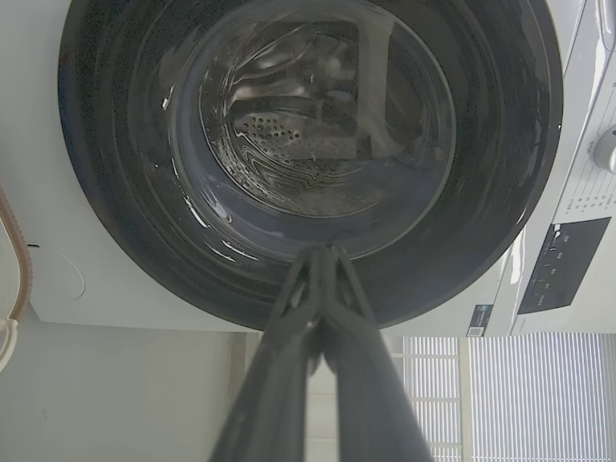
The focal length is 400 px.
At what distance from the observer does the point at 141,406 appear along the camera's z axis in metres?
1.021

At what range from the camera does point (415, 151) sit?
441 millimetres

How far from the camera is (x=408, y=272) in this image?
1.562 ft

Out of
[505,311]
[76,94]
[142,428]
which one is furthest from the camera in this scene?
[142,428]

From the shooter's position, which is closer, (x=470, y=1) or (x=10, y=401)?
(x=470, y=1)

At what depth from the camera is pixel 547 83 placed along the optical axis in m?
0.345

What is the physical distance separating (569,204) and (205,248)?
1.466 ft

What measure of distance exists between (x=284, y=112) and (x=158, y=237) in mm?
206

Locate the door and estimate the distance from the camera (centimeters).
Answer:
(309,137), 47.2 centimeters

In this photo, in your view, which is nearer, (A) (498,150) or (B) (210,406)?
(A) (498,150)

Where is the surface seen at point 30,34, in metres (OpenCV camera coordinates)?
(-0.276, -0.195, 0.393)

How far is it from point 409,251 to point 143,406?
89.6cm

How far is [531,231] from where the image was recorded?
1.567 ft

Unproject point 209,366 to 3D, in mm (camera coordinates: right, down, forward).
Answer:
(-377, 518, 1507)

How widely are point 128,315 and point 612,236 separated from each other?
2.296 feet

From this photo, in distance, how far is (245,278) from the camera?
502 millimetres

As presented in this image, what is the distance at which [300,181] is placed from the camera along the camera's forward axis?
506mm

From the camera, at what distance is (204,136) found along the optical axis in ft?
1.548
